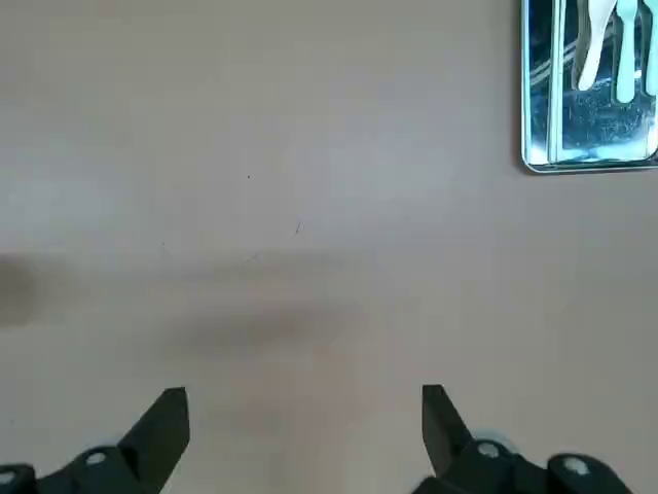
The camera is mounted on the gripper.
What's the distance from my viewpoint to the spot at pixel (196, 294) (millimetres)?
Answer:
around 569 mm
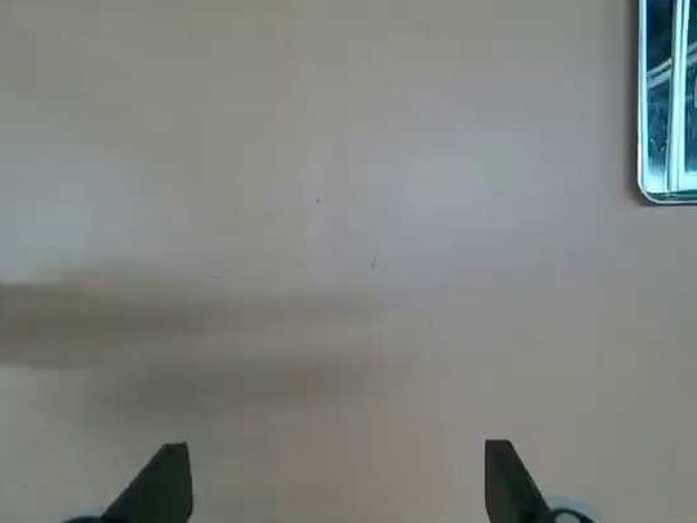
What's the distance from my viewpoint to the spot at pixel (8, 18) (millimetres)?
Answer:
around 609 mm
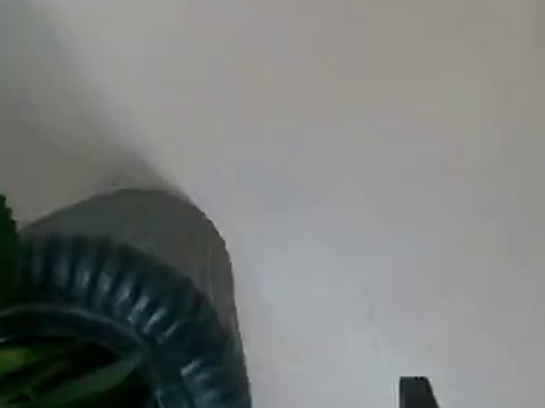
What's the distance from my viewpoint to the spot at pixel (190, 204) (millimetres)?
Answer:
around 343 mm
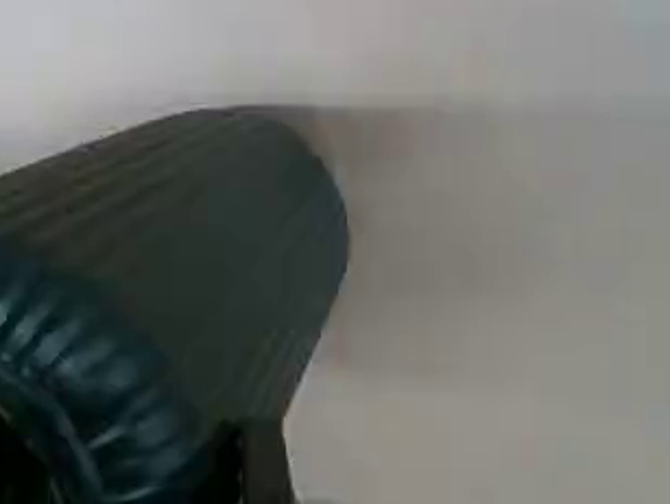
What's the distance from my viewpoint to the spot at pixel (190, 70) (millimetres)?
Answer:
around 311 mm
